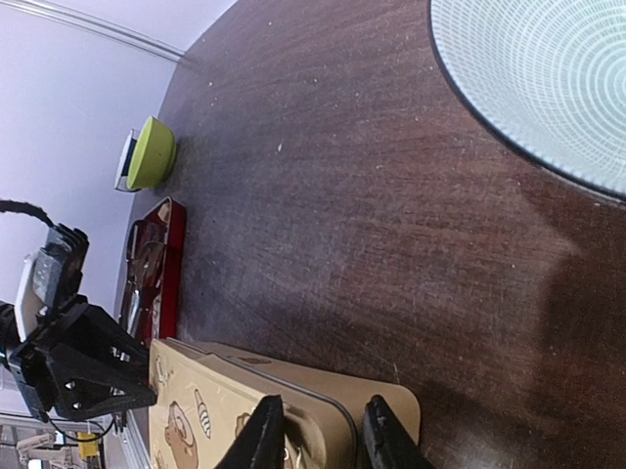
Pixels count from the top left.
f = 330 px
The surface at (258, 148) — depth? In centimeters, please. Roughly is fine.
25
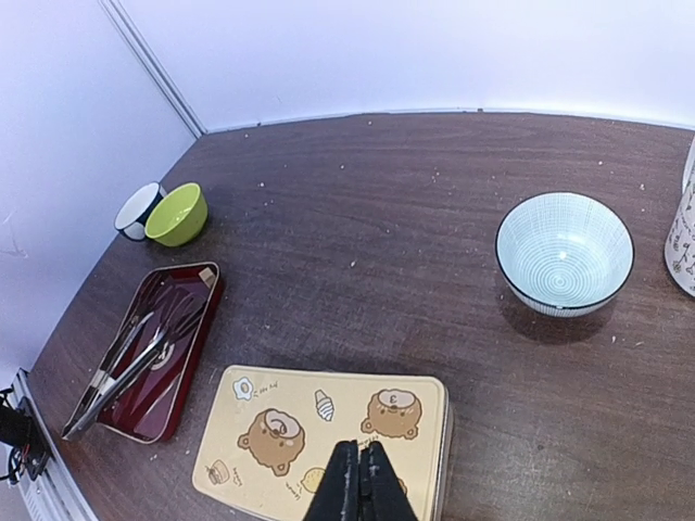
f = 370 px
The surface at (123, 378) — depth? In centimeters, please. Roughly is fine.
36
